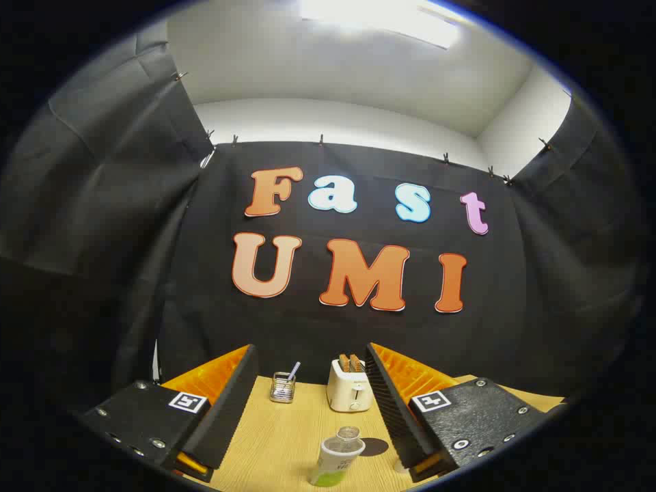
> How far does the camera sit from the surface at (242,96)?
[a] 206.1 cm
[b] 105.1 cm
[a] 206.1 cm
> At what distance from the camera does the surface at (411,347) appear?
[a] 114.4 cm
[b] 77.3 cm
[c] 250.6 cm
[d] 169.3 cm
[b] 77.3 cm
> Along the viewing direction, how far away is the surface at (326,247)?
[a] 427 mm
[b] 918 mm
[b] 918 mm
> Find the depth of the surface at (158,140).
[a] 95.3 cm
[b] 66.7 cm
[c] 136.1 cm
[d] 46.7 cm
[b] 66.7 cm
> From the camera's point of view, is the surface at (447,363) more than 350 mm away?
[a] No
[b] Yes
[b] Yes
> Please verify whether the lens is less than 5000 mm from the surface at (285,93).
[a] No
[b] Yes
[b] Yes
